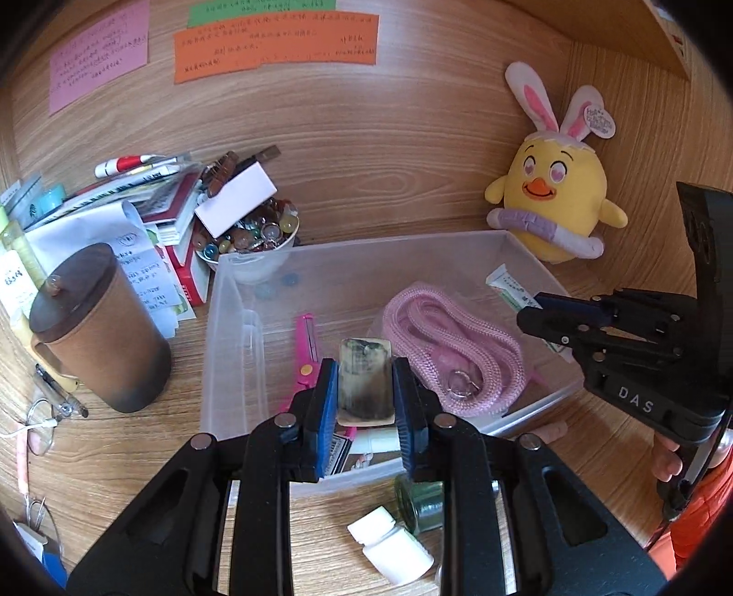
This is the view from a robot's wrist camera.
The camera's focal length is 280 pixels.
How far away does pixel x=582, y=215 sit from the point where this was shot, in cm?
Estimated at 25.2 cm.
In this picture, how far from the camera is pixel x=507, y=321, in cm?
Somewhere near 25.7 cm.
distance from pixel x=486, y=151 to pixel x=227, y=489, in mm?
Estimated: 435 mm.
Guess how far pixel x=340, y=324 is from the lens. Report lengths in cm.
The camera is 24.3 cm from pixel x=340, y=324.
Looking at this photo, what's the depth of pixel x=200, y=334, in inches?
Approximately 8.9 in.
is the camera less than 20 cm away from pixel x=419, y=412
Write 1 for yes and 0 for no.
1
